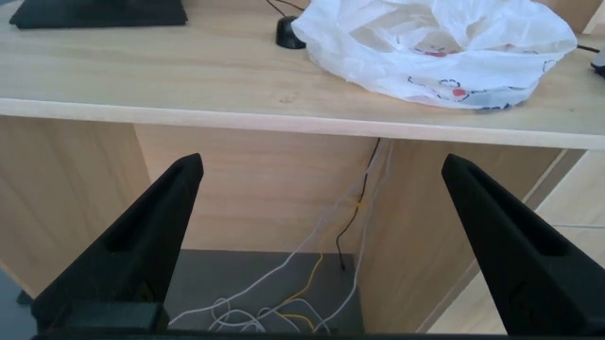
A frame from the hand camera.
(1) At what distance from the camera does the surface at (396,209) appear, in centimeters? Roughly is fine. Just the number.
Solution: 84
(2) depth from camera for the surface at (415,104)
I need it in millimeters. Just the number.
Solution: 352
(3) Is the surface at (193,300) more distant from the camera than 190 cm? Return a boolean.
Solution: False
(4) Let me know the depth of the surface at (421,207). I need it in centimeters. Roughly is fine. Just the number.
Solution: 70
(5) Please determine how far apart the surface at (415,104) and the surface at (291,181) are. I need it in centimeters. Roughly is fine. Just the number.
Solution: 66
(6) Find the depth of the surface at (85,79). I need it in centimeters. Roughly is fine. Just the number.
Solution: 33
